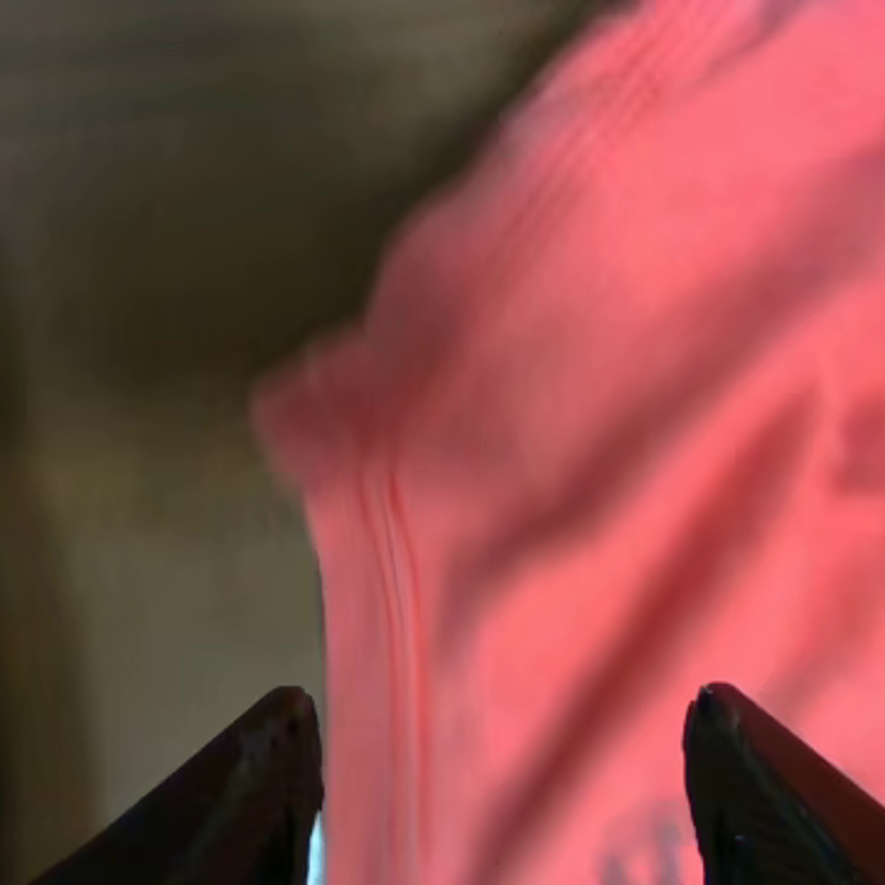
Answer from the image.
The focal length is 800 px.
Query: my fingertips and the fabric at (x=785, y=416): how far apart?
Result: roughly 123 mm
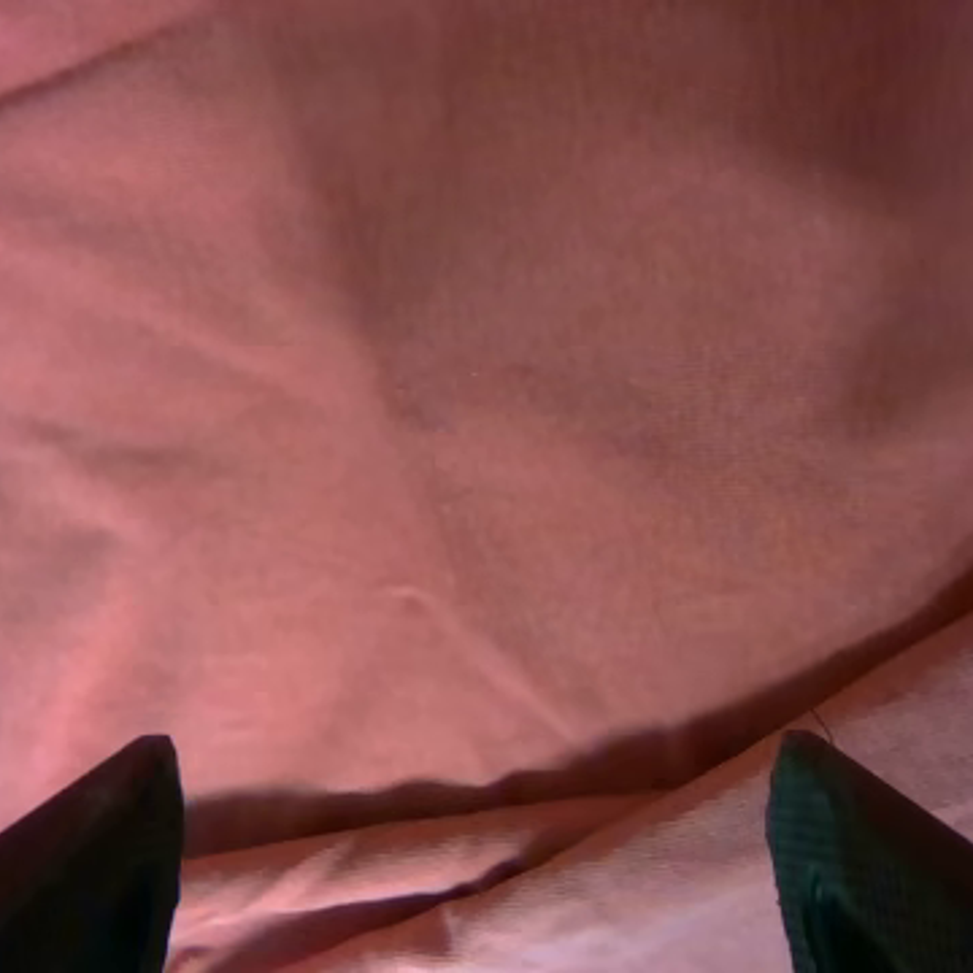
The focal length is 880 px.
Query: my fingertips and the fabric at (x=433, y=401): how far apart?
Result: roughly 65 mm
